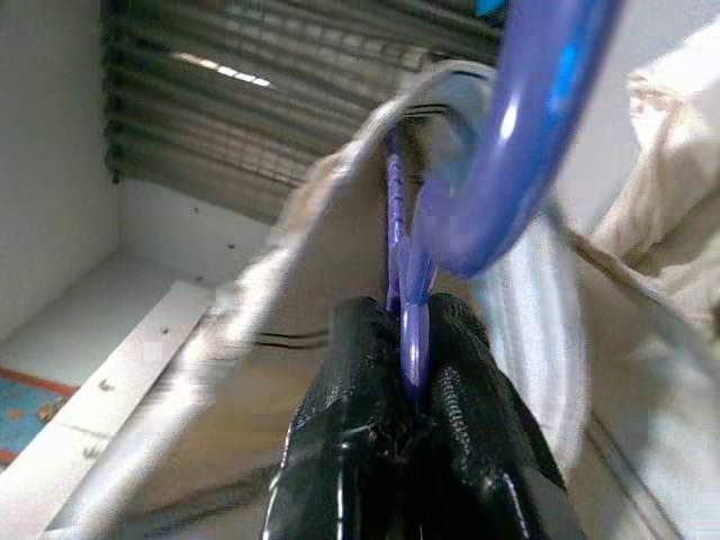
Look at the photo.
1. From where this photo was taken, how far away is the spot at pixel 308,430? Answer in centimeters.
approx. 6.2 centimeters
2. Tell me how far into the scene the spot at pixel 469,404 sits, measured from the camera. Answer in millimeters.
approx. 61 millimeters
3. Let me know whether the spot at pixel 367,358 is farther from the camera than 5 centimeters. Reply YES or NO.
YES
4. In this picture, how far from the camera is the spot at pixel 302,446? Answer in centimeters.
approx. 6.1 centimeters
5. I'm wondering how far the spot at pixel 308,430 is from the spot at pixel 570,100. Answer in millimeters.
approx. 53 millimeters
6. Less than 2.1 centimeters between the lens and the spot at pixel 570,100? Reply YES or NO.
NO
